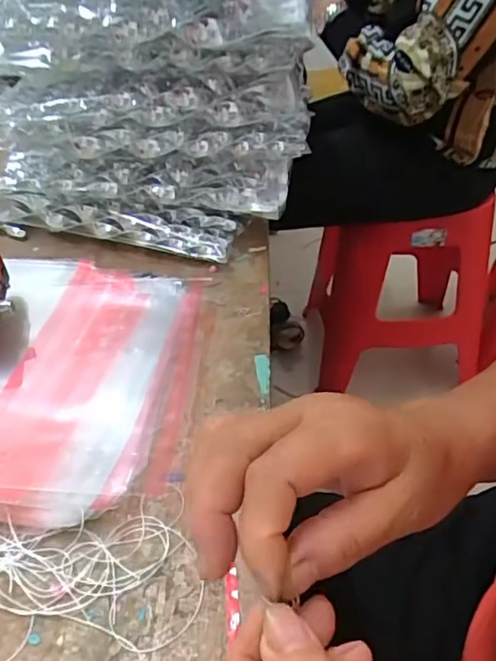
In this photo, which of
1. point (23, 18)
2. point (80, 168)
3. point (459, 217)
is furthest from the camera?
point (459, 217)

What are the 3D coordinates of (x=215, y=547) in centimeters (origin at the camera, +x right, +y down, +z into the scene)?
(-1.2, 7.7, 19.3)

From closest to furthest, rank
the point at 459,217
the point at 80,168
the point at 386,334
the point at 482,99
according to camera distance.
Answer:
1. the point at 80,168
2. the point at 482,99
3. the point at 459,217
4. the point at 386,334

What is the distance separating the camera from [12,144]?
21.62 inches

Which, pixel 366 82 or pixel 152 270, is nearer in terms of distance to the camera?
pixel 152 270

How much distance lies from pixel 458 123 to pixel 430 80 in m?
0.094

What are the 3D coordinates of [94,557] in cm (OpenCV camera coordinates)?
(-9.1, 13.4, 31.6)

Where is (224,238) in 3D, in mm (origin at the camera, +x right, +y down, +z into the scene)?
(-24, -91, 550)

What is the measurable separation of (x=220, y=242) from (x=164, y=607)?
0.341m

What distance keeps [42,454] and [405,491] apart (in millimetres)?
248

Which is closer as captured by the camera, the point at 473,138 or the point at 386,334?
the point at 473,138

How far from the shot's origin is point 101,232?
0.567 meters

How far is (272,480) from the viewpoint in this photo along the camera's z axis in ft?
0.624

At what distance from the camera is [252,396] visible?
1.334 feet

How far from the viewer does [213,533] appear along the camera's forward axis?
0.193 metres

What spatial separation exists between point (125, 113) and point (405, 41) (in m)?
0.541

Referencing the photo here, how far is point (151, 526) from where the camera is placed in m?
0.332

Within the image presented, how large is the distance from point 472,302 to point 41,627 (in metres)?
1.151

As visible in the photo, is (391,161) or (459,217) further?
(459,217)

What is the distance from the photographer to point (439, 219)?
1059 millimetres

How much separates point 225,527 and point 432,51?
84.7 cm

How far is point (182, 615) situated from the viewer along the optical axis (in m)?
0.294

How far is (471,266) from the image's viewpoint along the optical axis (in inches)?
46.59
